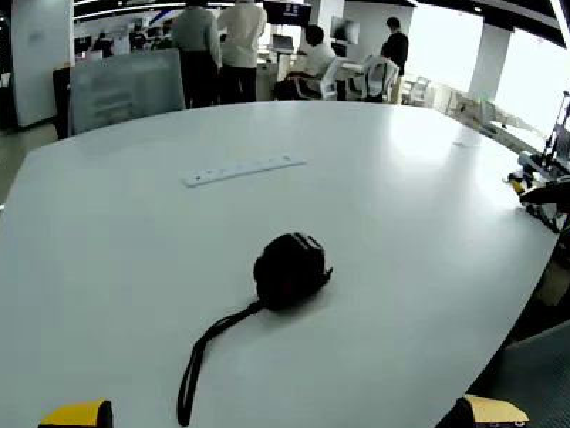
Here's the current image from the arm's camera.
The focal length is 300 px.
camera to the surface at (468, 87) distance pls
I need it in millimeters. Tell me briefly.
The camera is 4023 millimetres from the surface at (468, 87).
Distance from the surface at (265, 71) to the surface at (468, 87)? I need it in millimeters. Tell me briefly.
approx 3274 millimetres
whats closer to the camera the surface at (41, 343) or the surface at (347, 250)
Tell me briefly.
Should be the surface at (41, 343).
Is the surface at (249, 67) in front of the surface at (265, 71), as seen from the camera?
Yes.
depth from camera for the surface at (324, 145)
I need it in millimeters. Tell me briefly.
Its depth is about 818 millimetres.
